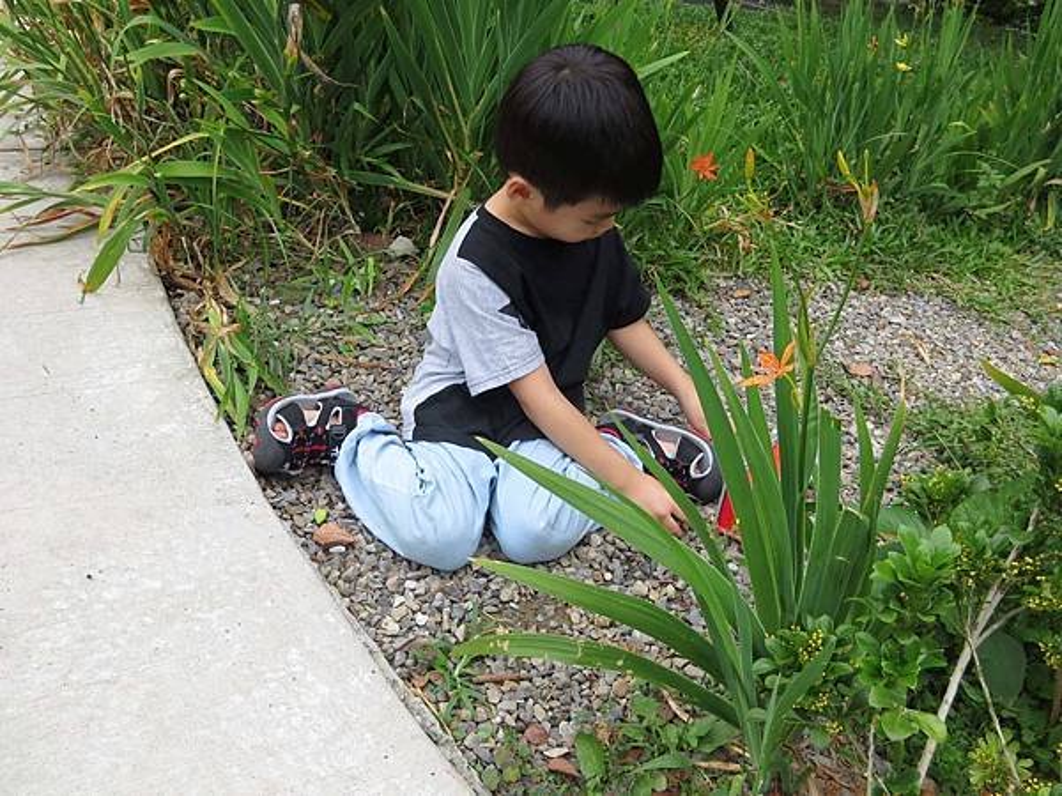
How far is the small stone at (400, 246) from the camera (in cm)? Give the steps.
Edge pixels: (386, 250), (418, 250)
Real size ≈ 7.1 cm
Size in the image = 418 − 386 = 32 px
Focal length ≈ 1120 px
Depth = focal length × real size / size in the image = 1120 × 7.1 / 32 = 248.5 cm
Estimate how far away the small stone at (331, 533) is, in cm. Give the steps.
Edge pixels: (312, 539), (354, 536)
Real size ≈ 6.9 cm
Size in the image = √((354 − 312)² + (539 − 536)²) = 42 px
Depth = focal length × real size / size in the image = 1120 × 6.9 / 42 = 184.0 cm
